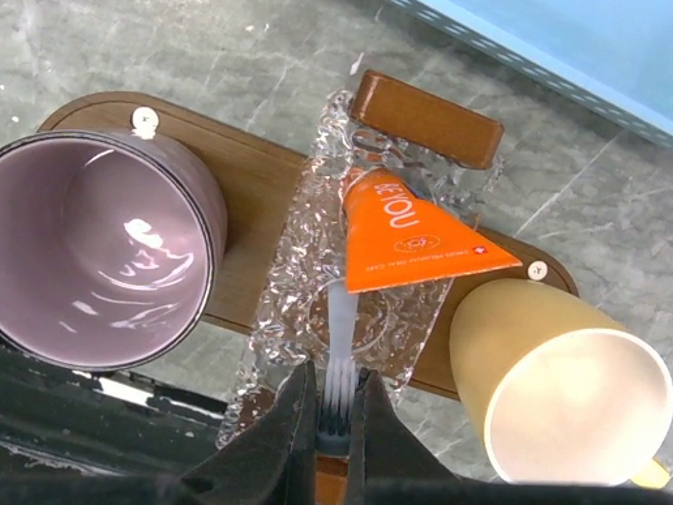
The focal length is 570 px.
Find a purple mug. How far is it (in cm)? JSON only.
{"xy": [89, 214], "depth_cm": 26.2}
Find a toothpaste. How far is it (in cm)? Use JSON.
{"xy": [411, 244], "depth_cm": 16.6}
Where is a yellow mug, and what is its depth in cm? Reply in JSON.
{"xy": [565, 390], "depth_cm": 27.6}
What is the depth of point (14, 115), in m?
0.28
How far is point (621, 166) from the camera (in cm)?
32.9
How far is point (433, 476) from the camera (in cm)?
7.9
